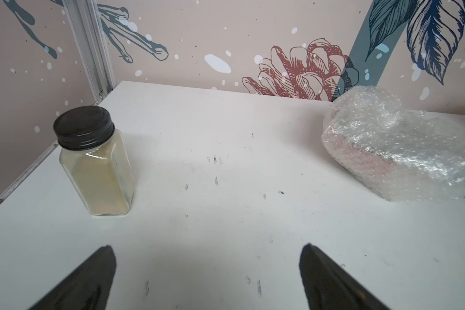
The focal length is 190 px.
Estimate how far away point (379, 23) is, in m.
0.378
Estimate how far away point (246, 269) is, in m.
0.181
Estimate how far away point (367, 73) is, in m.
0.428
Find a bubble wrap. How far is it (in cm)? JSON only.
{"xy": [416, 158], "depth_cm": 20.2}
